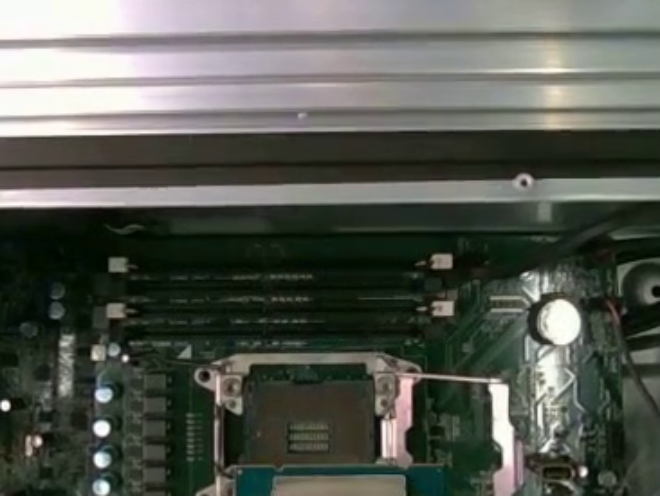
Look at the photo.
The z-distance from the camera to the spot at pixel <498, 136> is 18.4 cm.
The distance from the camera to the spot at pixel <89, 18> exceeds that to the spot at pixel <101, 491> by 5.3 cm.
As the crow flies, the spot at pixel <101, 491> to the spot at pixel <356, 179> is 20.8 cm.
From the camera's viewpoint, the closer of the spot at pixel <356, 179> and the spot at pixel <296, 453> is the spot at pixel <356, 179>.
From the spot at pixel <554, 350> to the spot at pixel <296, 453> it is 12.6 cm.
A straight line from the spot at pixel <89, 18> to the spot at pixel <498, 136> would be 26.1 cm long.
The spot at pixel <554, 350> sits 32.8 cm from the camera.
